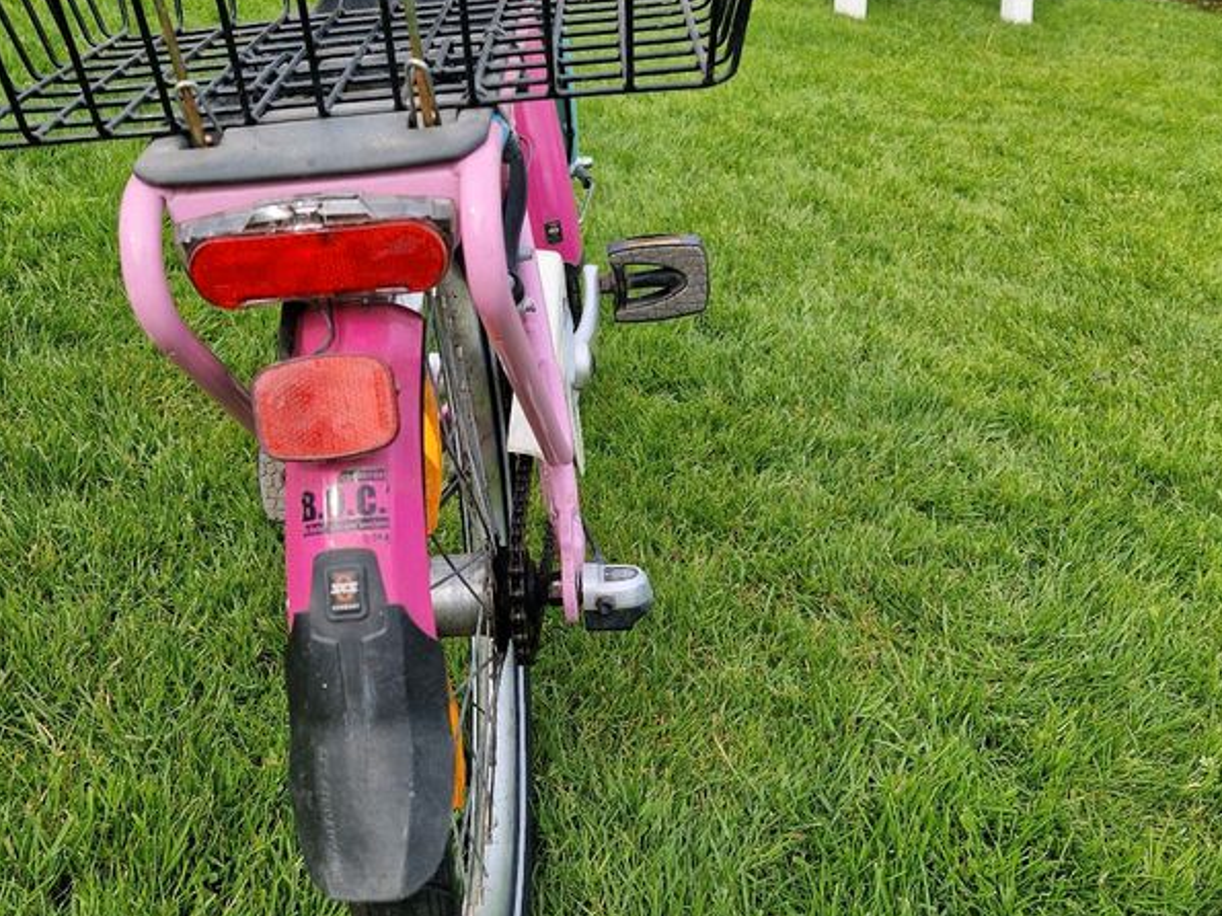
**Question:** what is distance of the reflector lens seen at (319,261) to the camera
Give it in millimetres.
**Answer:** 599 mm, roughly.

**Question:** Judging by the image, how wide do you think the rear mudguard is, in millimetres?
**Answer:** My estimate is 53 mm.

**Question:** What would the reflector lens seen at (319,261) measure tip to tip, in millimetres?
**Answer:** That's around 95 mm.

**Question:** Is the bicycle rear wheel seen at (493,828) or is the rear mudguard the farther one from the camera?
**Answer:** The bicycle rear wheel is the more distant one.

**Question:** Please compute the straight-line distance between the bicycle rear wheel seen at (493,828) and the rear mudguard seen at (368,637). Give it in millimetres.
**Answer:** approx 223 mm

